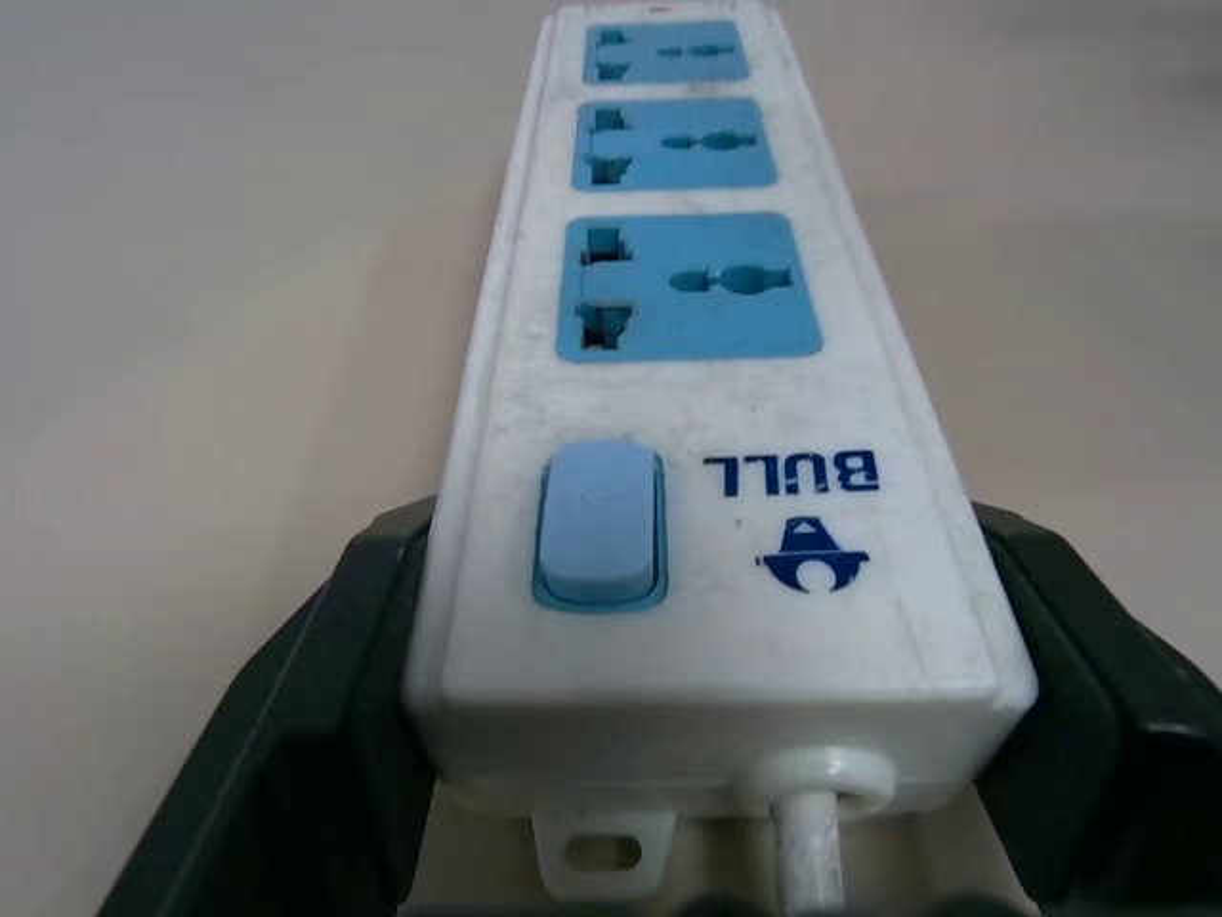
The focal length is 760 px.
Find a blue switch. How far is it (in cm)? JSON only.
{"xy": [602, 522], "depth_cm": 7.1}
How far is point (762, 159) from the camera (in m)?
0.124
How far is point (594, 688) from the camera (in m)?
0.064
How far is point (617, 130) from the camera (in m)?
0.132
